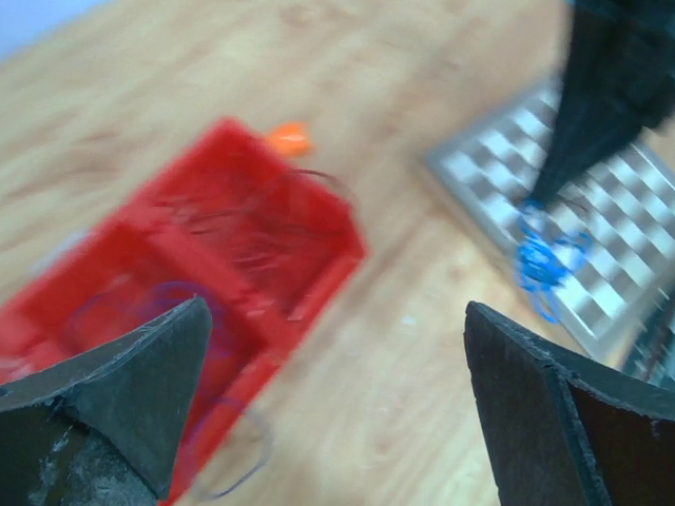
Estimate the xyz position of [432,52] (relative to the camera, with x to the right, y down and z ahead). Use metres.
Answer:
(0.126, -0.265, 0.602)

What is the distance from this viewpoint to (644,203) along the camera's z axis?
21.77 inches

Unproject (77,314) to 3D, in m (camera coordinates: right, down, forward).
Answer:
(-0.224, 0.053, 0.390)

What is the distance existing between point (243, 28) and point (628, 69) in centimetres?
44.8

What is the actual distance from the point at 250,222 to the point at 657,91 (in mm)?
341

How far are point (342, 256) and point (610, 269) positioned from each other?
313mm

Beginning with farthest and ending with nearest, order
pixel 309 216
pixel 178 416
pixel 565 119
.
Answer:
1. pixel 309 216
2. pixel 565 119
3. pixel 178 416

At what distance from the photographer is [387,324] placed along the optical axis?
1.488ft

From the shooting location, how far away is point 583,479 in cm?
7.7

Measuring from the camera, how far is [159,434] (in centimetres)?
10.8

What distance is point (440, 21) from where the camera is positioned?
62.7 cm

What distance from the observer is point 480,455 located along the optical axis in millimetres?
426

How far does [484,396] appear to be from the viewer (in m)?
0.127

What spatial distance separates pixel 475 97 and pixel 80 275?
0.496 m

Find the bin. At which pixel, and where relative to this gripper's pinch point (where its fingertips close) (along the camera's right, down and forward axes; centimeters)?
(305, 306), offset (-2.7, 2.7, 24.6)

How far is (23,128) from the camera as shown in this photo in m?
0.446

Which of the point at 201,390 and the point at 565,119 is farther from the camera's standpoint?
the point at 201,390

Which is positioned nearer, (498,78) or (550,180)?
(550,180)

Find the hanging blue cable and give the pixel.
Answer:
[542,257]
